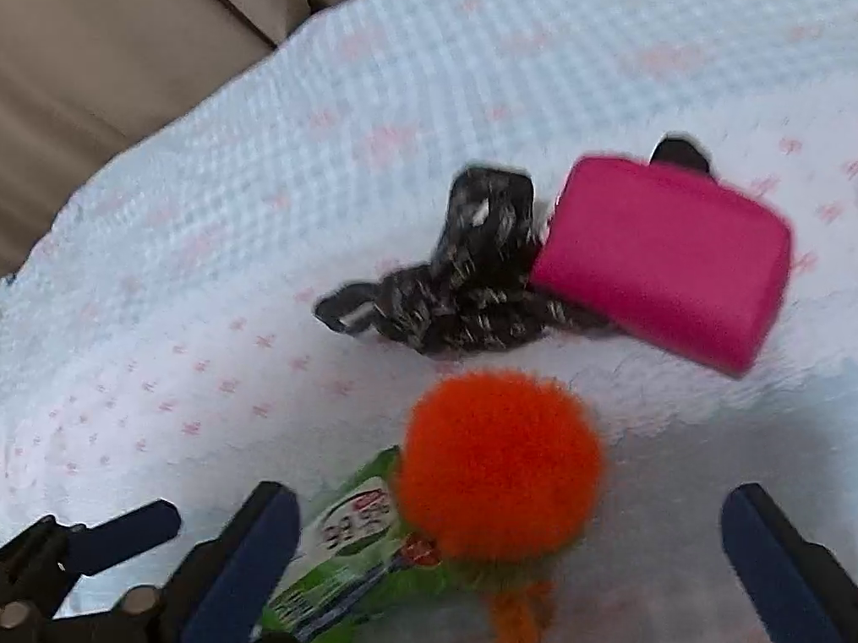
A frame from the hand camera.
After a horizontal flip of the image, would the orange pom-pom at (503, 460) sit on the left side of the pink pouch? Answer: no
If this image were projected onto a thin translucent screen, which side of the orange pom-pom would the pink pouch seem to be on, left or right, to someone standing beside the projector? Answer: right
